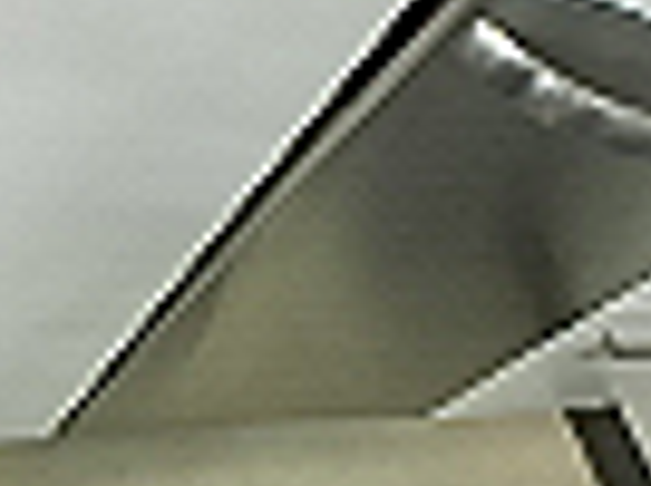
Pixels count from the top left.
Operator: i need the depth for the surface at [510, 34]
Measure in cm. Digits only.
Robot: 58.1
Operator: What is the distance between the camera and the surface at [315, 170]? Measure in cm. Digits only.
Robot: 67.5
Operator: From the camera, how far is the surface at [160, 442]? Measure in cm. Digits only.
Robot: 121.5
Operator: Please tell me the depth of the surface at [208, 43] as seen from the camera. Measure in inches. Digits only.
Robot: 21.0
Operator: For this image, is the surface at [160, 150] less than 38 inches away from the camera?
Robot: Yep.
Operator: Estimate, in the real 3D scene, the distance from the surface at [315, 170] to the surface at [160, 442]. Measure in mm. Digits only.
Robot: 675
